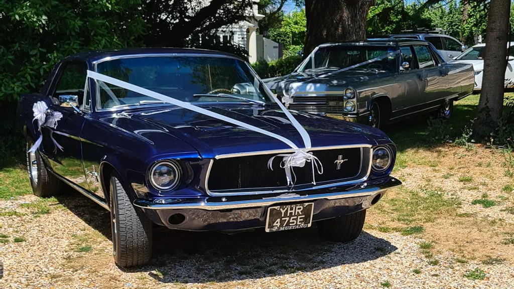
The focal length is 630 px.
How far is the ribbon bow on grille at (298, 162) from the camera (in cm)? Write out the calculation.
Opposite edges: (267, 167), (323, 167)
Actual span ≈ 37.1 cm
Span in the image = 323 − 267 = 56 px
Distance = focal length × actual span ÷ span in the image = 630 × 37.1 ÷ 56 = 417.4 cm
